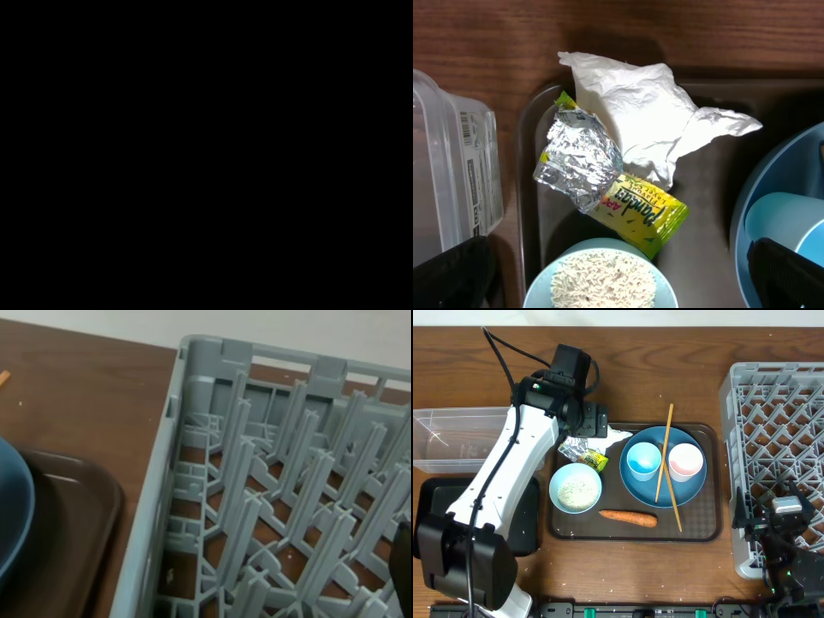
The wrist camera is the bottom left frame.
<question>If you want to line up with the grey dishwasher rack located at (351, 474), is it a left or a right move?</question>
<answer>right</answer>
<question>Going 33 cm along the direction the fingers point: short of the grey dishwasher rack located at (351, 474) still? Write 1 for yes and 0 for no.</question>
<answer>0</answer>
